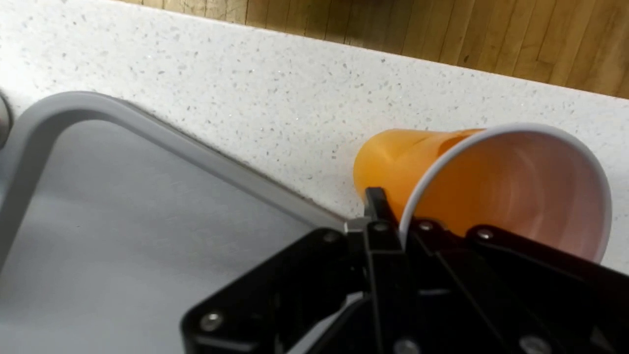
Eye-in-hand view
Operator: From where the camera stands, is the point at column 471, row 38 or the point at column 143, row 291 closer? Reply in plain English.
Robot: The point at column 143, row 291 is closer.
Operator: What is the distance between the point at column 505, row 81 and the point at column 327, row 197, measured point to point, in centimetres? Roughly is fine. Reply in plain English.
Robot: ~15 centimetres
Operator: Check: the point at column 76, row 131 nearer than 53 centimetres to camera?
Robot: yes
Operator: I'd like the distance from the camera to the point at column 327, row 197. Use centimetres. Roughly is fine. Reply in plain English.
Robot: 27 centimetres, roughly.
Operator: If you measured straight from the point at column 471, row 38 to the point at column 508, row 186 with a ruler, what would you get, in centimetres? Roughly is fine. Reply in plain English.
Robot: roughly 101 centimetres
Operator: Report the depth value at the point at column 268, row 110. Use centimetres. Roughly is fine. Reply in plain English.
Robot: Estimated at 25 centimetres.
